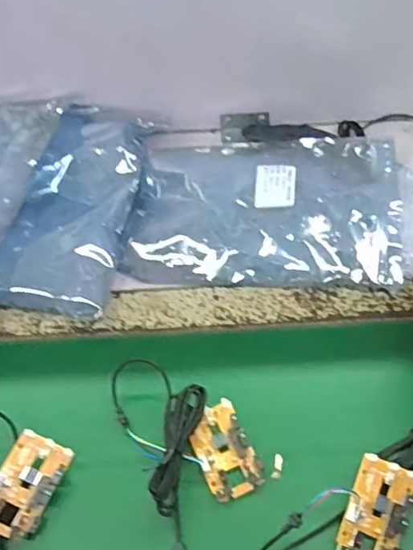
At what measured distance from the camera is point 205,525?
0.425 metres

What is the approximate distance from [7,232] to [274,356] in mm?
292

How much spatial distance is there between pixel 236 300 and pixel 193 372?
0.292 ft

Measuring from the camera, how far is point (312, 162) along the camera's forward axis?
2.079ft

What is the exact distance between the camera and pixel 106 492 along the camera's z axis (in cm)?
45.4

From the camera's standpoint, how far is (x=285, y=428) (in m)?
0.479

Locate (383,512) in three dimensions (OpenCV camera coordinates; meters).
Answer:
(0.134, 0.180, 0.404)

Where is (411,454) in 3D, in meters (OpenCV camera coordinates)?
(0.162, 0.142, 0.424)

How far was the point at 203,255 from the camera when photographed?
0.578 meters

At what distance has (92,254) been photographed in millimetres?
568

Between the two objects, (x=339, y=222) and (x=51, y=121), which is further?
(x=51, y=121)

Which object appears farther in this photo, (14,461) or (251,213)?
(251,213)

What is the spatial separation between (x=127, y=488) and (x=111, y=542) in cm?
4.2

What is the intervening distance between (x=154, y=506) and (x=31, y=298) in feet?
0.781

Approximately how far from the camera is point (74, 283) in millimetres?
563

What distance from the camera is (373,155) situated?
0.628 m

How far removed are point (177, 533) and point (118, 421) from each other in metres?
0.109

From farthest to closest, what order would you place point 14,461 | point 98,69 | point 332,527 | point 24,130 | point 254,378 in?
point 98,69 → point 24,130 → point 254,378 → point 14,461 → point 332,527

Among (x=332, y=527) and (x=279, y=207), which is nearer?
(x=332, y=527)

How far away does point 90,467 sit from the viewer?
1.532 ft

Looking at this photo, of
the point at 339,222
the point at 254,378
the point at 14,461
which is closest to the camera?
the point at 14,461

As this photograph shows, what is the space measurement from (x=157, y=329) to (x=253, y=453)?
0.155 meters

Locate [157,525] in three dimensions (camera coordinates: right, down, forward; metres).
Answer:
(-0.039, 0.198, 0.431)
